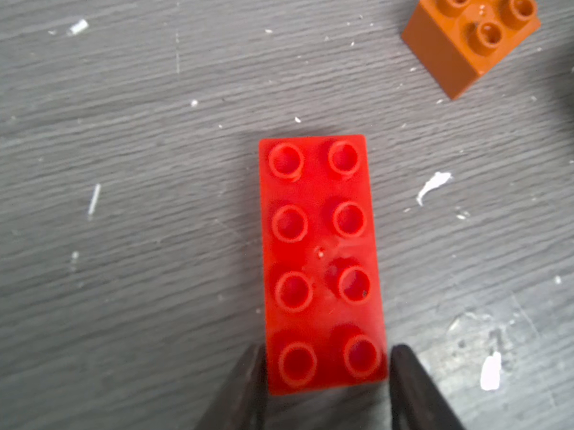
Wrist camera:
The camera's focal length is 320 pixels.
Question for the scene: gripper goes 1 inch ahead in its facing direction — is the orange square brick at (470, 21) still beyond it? Yep.
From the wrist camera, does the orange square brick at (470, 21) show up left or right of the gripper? Right, that's it.
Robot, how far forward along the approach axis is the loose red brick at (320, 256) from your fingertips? About 0.006 metres, forward only.
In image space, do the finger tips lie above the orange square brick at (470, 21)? Nope.
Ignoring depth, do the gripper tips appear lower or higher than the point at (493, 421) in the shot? In the shot, the gripper tips appear higher than the point at (493, 421).
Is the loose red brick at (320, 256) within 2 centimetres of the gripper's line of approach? Nope.
